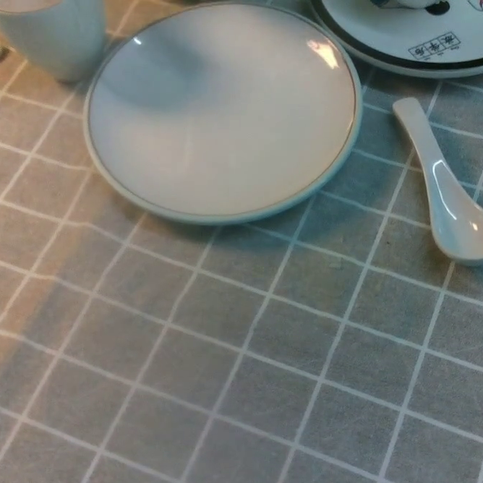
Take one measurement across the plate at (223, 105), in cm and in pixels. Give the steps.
Actual size ≈ 18.0 cm
Edges: (85, 113), (360, 113)
Size in pixels = 360 - 85 = 275 px
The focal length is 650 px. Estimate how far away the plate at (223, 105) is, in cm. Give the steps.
Distance = focal length * actual size / size in pixels = 650 * 18.0 / 275 = 42.5 cm
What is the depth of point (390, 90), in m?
0.460
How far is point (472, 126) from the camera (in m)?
0.445
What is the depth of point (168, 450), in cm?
35.3
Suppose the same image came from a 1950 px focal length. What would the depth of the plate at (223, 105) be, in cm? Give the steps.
Distance = focal length * actual size / size in pixels = 1950 * 18.0 / 275 = 127.6 cm
